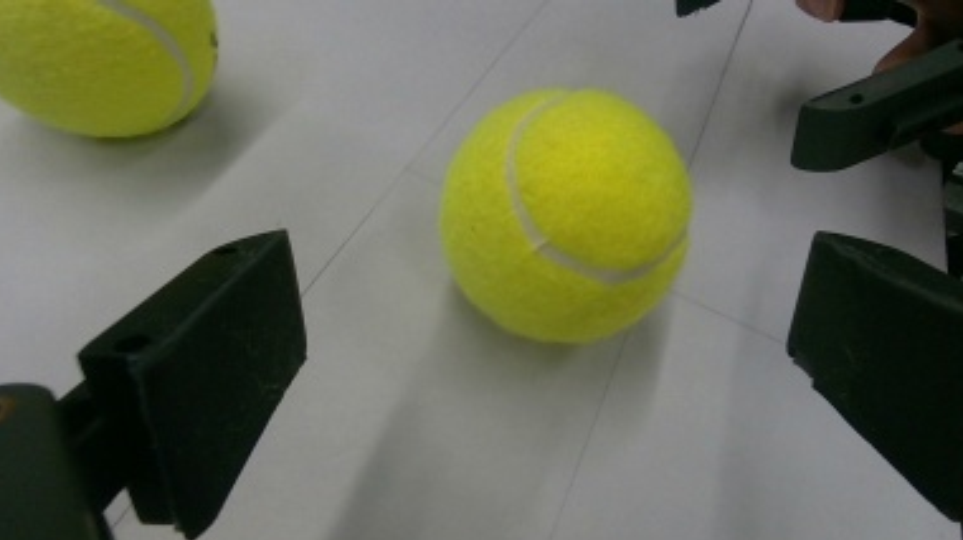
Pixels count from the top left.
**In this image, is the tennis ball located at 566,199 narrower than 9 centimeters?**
yes

